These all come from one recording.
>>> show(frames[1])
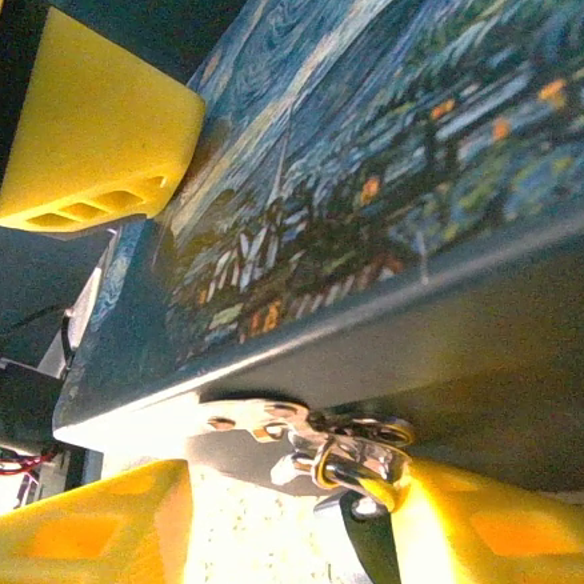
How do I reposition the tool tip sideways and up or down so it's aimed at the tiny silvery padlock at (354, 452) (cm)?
Right: 1.0 cm; up: 1.3 cm
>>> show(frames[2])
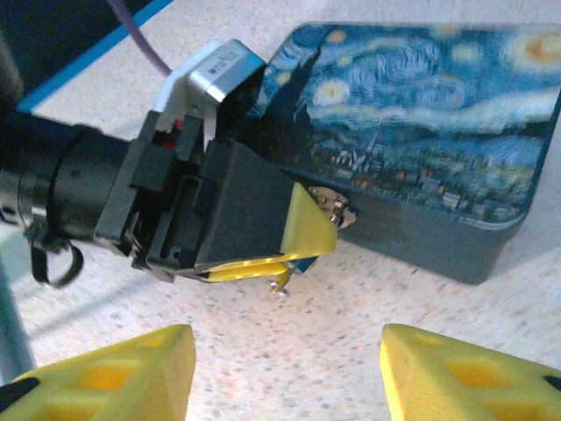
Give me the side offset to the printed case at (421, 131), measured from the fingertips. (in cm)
Right: 6.8 cm
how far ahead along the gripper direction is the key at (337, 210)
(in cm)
~9.7 cm
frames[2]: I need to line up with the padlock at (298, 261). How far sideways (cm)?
Right: 0.7 cm
